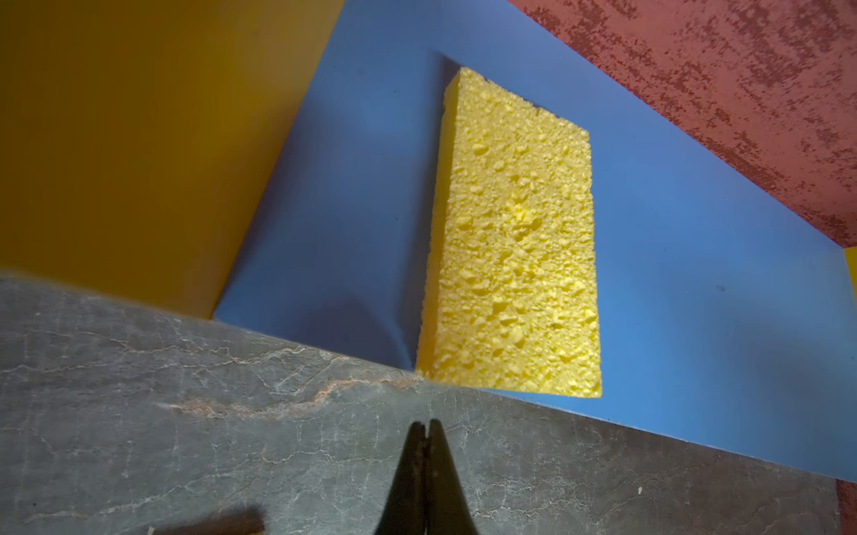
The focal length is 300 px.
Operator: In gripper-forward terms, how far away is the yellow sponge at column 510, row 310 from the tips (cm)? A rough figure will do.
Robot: Looks like 3 cm.
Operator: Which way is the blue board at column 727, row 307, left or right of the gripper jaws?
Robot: Right!
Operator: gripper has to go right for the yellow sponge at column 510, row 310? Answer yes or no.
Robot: Yes
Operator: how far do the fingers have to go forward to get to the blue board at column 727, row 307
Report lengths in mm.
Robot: Estimated 101 mm.
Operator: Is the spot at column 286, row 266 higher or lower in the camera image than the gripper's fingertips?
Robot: In the camera image, the spot at column 286, row 266 appears higher than the gripper's fingertips.
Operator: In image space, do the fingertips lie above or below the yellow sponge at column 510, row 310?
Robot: In the picture, the fingertips are below the yellow sponge at column 510, row 310.
